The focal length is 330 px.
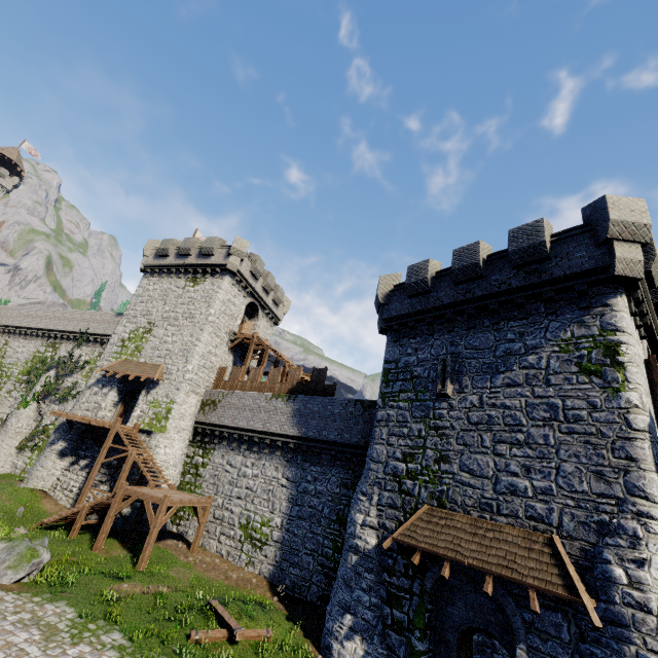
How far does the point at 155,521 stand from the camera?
53.5 ft

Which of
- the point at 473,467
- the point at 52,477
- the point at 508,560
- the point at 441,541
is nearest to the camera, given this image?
the point at 508,560

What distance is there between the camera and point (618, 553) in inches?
334

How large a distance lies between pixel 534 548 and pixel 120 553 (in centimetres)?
1916

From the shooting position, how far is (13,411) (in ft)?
101

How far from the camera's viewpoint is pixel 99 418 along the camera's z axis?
25.1 meters

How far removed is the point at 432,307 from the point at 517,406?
19.2 feet

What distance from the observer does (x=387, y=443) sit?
1504cm

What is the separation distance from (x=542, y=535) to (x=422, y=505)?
161 inches

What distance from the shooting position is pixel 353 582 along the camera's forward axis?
13.0 m

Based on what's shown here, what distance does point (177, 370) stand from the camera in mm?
25344

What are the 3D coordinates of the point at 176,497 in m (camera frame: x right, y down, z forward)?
(-8.56, 9.43, 18.45)

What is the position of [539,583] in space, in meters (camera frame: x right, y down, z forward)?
(5.62, 6.80, 8.80)

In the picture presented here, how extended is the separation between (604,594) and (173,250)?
34.8 metres

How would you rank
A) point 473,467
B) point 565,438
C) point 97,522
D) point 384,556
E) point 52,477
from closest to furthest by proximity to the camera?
point 565,438
point 473,467
point 384,556
point 97,522
point 52,477

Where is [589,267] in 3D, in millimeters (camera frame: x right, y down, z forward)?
(9141, -2146, 11539)

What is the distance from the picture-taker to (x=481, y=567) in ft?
32.0

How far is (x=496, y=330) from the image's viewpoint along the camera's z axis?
13609mm

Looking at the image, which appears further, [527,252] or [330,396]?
[330,396]

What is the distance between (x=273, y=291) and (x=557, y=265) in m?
27.1

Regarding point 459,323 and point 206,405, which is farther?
point 206,405

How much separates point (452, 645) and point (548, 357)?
32.6 feet
